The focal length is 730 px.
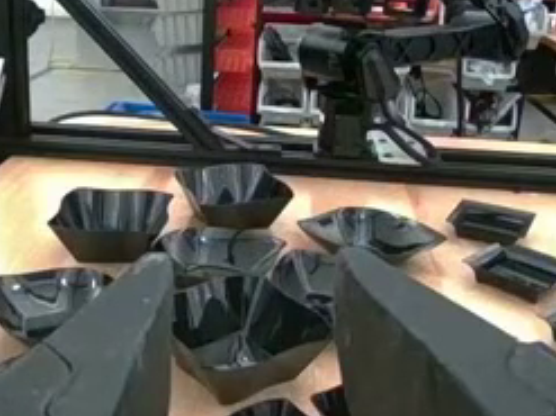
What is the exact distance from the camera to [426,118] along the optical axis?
8.369 feet

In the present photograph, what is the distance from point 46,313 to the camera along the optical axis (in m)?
0.45

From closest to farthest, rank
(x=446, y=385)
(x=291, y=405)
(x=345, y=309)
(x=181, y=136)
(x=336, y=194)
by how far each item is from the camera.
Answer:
(x=446, y=385) < (x=345, y=309) < (x=291, y=405) < (x=336, y=194) < (x=181, y=136)

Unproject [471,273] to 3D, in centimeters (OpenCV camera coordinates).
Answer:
(14.4, 4.8, 58.8)

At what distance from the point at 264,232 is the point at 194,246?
9.2 centimetres

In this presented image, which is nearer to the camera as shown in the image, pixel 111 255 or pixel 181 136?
pixel 111 255

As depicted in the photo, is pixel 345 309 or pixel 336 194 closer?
pixel 345 309

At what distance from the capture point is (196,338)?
1.490ft

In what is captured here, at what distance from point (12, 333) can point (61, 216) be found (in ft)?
0.48

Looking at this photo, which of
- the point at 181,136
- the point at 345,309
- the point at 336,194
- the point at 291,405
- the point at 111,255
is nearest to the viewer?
the point at 345,309

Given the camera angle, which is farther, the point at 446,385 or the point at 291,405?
the point at 291,405

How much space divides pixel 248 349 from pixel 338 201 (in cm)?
28.3

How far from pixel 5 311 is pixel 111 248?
0.11 meters

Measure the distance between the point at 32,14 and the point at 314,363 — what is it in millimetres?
511

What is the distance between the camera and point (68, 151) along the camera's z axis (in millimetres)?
786

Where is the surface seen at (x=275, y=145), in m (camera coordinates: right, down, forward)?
(-0.005, -0.069, 0.804)

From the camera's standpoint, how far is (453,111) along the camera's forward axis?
248.6cm

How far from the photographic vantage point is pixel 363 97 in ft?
2.45

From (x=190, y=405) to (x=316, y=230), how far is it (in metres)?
0.24

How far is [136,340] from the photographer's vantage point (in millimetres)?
75

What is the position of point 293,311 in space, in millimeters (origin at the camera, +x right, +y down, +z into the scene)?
(8, 61, 451)

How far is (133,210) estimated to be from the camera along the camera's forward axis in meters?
0.60

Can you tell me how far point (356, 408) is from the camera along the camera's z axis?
0.10 m
